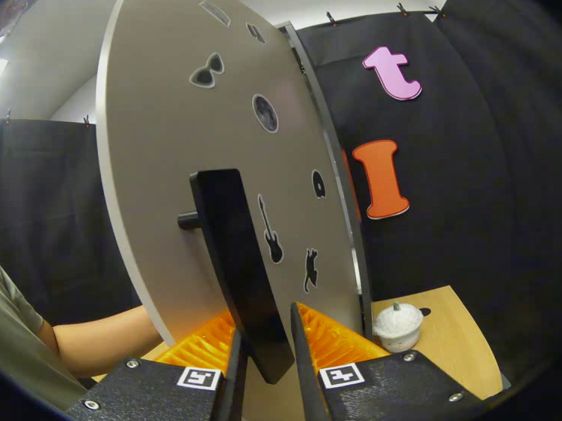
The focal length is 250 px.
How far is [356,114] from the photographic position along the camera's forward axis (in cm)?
63.1

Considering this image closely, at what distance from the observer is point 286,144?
23.1cm

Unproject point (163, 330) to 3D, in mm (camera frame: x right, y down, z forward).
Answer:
(-55, 68, 94)

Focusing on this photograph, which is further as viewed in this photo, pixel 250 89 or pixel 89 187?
pixel 89 187

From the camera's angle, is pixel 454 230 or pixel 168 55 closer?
pixel 168 55

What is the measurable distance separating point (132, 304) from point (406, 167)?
120.5 centimetres

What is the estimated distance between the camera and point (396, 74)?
575 millimetres

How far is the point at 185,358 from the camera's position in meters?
0.076

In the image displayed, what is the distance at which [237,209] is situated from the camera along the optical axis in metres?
0.121

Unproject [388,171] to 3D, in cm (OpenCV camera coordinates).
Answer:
(31.3, -12.3, 63.9)

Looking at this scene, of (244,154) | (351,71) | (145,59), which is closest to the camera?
(145,59)

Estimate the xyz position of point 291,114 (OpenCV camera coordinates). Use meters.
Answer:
(0.014, -0.125, 0.258)

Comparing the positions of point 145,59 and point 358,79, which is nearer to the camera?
point 145,59

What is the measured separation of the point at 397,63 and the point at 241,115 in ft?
2.337

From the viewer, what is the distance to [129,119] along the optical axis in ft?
0.318

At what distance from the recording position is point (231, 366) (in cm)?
7.4

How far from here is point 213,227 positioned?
0.342ft

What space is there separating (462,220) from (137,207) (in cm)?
81.0

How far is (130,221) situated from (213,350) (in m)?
0.074

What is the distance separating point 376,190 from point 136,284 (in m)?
0.667

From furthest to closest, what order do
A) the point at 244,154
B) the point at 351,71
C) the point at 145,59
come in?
1. the point at 351,71
2. the point at 244,154
3. the point at 145,59

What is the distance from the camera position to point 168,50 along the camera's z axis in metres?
0.119

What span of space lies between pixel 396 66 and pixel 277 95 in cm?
61.6
